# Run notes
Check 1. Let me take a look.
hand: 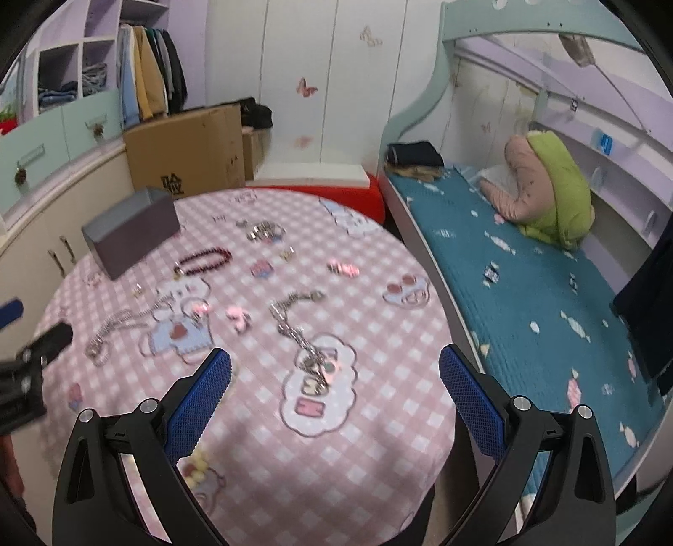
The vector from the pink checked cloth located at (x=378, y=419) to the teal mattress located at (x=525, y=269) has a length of 39 inches.
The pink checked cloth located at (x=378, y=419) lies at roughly 7 inches from the camera.
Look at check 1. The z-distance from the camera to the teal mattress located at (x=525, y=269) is 32 inches.
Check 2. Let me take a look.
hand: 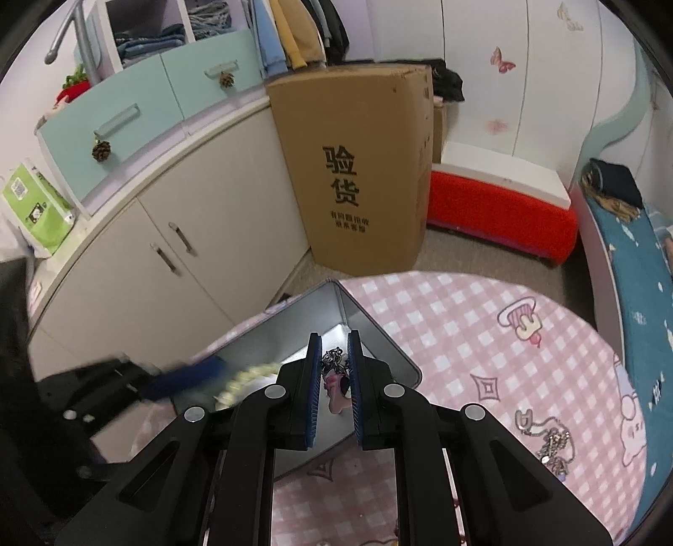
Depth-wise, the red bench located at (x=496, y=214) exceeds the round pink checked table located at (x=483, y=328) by 29 inches.
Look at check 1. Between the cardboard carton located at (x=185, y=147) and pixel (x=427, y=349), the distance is 39 inches.
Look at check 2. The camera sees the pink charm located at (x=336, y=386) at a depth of 5 inches.
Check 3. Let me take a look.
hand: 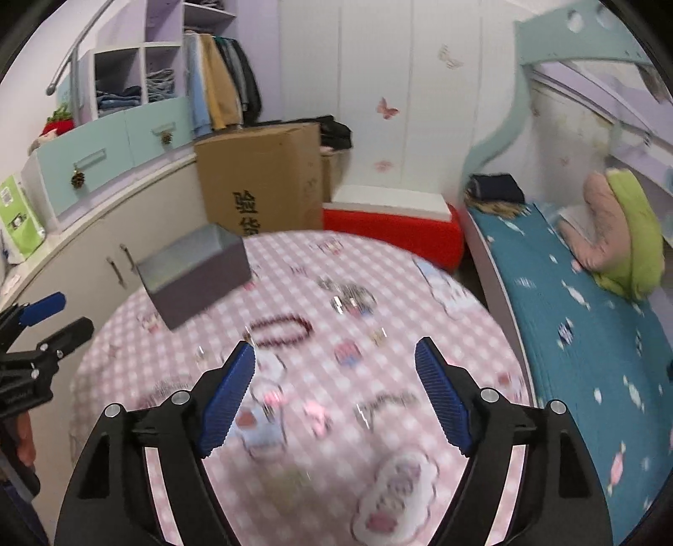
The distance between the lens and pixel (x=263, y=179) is 35 inches.
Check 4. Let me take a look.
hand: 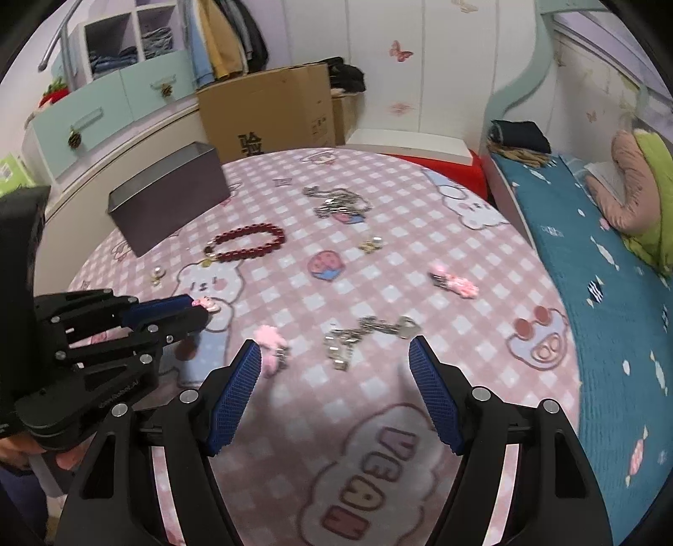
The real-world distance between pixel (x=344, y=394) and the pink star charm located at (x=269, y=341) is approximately 2 inches.
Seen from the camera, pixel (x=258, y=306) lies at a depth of 7 inches.
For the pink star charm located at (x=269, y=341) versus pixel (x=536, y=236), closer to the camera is the pink star charm located at (x=269, y=341).
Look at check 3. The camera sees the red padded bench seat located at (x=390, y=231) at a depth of 51 inches.
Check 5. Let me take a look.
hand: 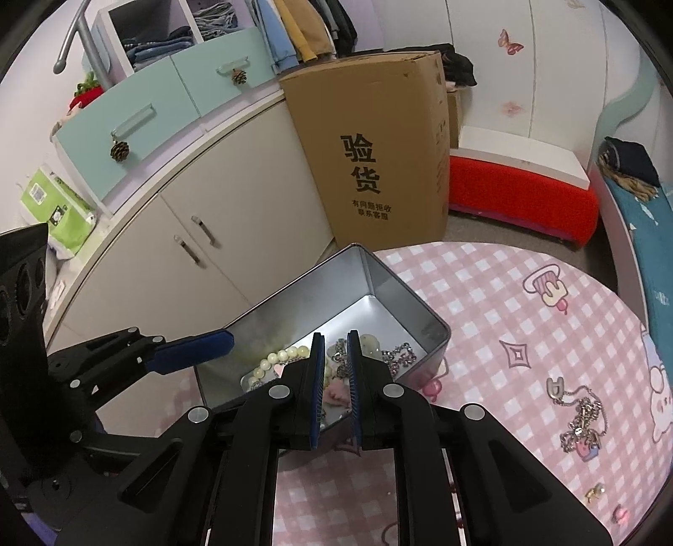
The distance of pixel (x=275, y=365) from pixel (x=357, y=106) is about 26 inches.
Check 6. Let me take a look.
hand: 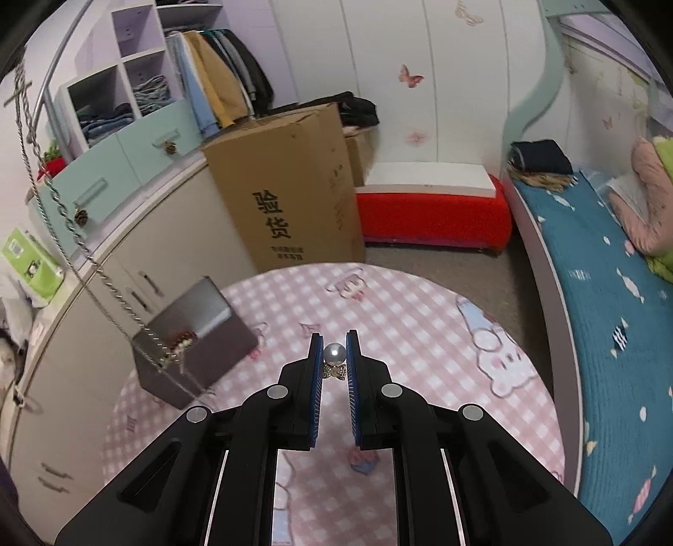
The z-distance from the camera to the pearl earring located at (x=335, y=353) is 5 inches.
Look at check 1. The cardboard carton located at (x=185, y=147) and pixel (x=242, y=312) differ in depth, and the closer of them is pixel (x=242, y=312).
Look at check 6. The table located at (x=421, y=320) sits 11 inches from the camera.
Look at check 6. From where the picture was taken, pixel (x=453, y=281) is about 45 inches away.
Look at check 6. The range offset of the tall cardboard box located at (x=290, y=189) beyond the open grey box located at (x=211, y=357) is 23 inches.
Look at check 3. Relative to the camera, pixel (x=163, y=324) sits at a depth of 11 inches.
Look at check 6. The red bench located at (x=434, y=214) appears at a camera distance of 44 inches.
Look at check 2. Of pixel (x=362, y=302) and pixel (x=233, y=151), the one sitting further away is pixel (x=233, y=151).
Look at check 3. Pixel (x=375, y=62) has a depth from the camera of 40 inches.
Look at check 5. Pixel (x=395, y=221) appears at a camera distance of 35 inches.
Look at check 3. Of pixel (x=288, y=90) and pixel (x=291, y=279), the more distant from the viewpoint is pixel (x=288, y=90).
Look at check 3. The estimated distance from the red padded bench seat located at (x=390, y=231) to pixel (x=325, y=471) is 49 inches.
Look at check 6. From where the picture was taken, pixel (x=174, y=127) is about 29 inches away.
